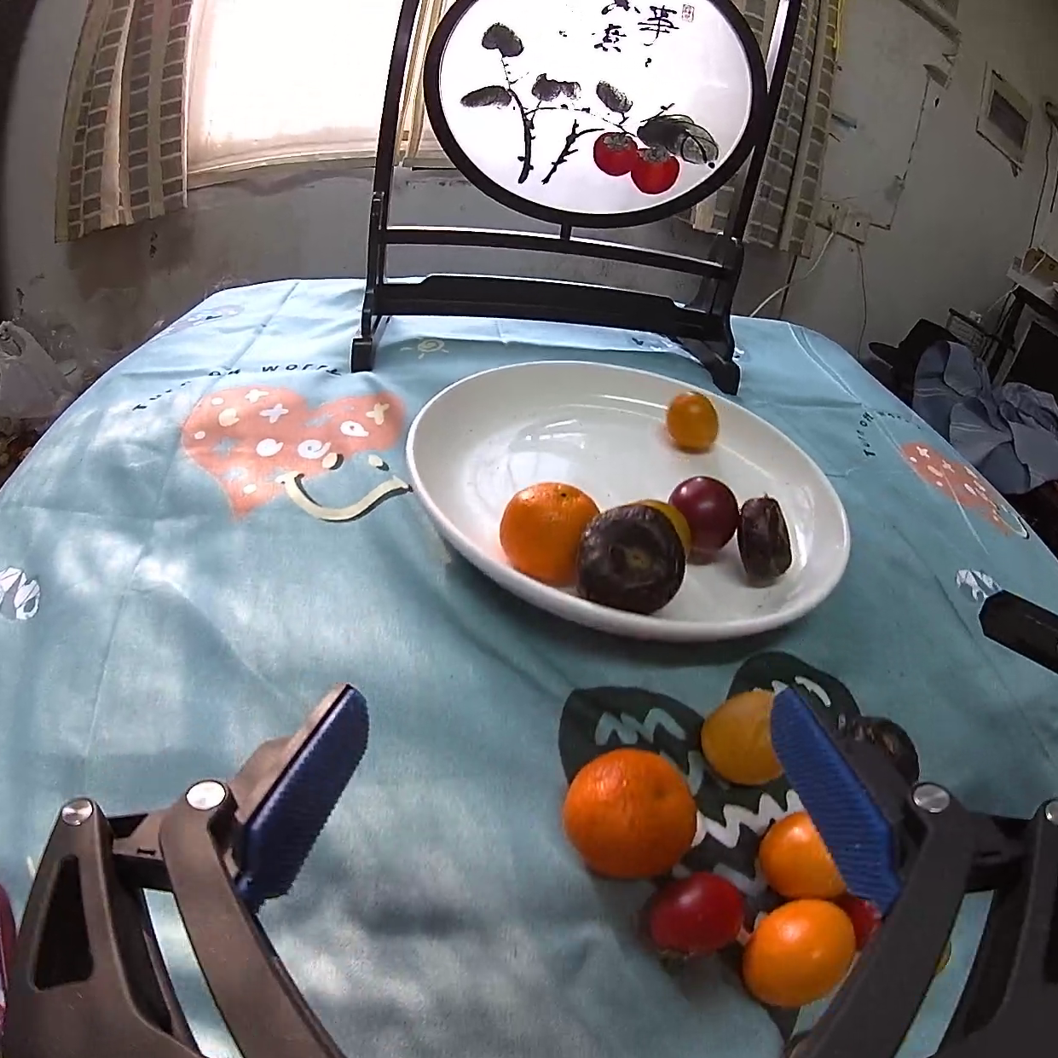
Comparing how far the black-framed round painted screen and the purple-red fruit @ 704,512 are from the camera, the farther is the black-framed round painted screen.
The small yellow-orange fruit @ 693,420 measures 3.8 centimeters across.
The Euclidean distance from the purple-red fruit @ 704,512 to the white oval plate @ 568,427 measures 13.4 centimeters.
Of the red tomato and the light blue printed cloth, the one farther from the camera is the light blue printed cloth.
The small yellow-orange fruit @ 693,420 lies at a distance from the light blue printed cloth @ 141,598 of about 34.6 centimeters.
